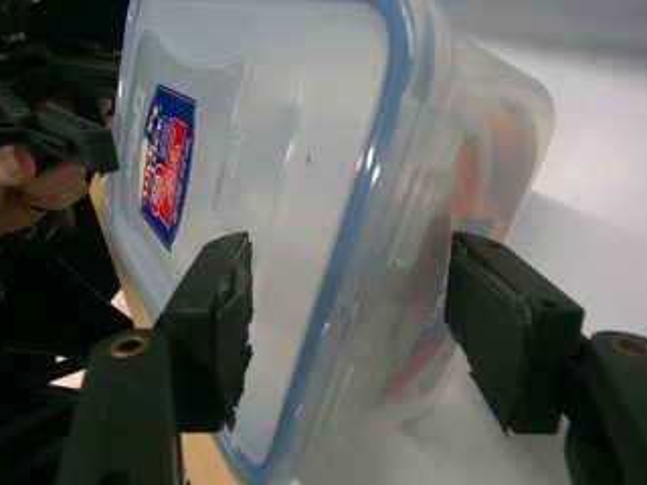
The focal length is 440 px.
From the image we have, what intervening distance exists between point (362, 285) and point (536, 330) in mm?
32

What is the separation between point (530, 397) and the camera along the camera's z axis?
6.9cm

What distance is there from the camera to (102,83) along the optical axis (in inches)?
9.84

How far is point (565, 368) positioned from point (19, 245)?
15.76 inches

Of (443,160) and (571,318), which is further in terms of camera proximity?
(443,160)

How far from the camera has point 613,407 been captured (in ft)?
0.179

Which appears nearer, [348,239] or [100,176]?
[348,239]

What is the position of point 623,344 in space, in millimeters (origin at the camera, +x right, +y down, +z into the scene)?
(44, 15, 65)

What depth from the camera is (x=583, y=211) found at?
0.146 meters

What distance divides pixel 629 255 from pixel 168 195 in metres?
0.175

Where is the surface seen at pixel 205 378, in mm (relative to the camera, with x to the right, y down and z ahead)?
(-19, 22, 70)

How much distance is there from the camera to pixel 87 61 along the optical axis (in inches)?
10.00

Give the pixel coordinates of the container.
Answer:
(310, 152)

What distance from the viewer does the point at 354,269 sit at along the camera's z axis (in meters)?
0.083

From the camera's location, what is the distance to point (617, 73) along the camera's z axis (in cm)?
15.6

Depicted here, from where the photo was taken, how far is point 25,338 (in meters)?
0.423

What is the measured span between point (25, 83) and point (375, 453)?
263mm

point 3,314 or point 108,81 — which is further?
point 3,314
